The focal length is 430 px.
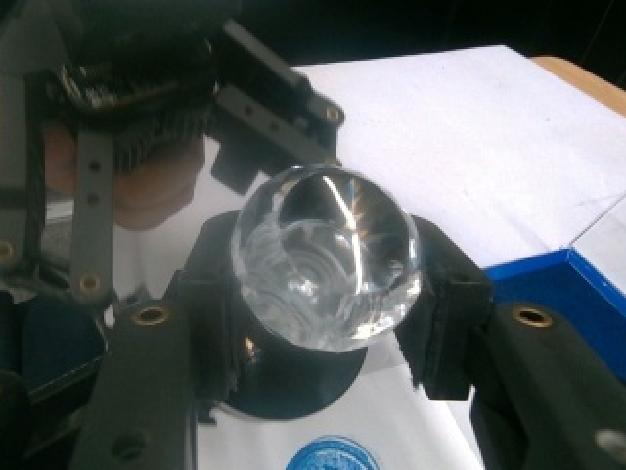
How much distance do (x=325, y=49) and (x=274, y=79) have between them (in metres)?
1.12

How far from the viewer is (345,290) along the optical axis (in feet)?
0.24

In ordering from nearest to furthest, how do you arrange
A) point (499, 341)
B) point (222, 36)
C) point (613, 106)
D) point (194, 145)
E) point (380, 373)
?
point (499, 341) → point (222, 36) → point (194, 145) → point (380, 373) → point (613, 106)

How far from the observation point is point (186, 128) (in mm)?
141

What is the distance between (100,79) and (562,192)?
34.4cm

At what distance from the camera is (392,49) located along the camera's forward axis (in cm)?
129.9

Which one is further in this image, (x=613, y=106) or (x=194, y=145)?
(x=613, y=106)

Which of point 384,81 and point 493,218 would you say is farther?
point 384,81

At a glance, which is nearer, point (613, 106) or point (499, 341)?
point (499, 341)

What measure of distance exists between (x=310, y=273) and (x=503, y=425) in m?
0.04

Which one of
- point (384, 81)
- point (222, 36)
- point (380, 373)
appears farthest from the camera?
point (384, 81)

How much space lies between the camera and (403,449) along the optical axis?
19.5 cm

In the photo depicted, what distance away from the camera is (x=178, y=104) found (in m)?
0.13

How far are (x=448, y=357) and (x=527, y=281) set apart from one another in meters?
0.20

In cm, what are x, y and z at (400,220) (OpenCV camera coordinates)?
(1.6, -0.3, 7.9)

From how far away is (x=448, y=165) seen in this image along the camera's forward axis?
1.174 feet

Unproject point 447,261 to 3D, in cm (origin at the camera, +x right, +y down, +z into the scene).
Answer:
(2.4, 0.5, 8.0)

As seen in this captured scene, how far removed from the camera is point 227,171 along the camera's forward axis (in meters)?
0.16

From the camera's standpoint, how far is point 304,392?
0.282ft

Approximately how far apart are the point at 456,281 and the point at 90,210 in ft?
0.31

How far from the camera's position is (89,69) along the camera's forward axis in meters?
0.11

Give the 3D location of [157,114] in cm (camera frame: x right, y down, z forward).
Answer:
(-4.8, -3.7, 12.8)

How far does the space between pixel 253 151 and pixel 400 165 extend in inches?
8.94
